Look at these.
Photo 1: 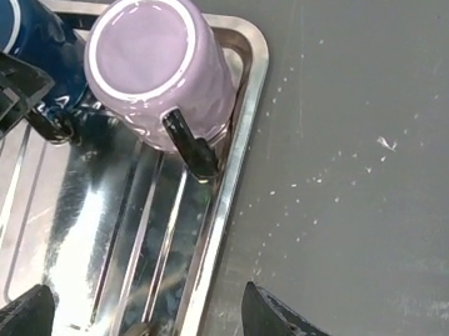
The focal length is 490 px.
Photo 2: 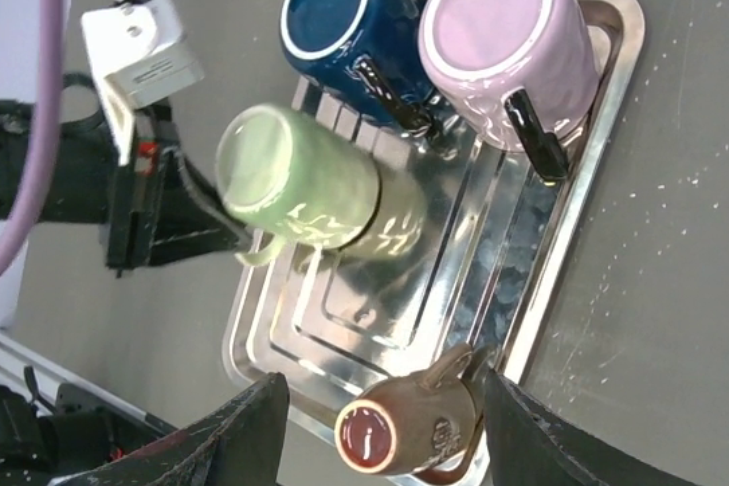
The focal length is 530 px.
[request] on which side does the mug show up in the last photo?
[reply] Right
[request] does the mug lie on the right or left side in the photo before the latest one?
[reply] Left
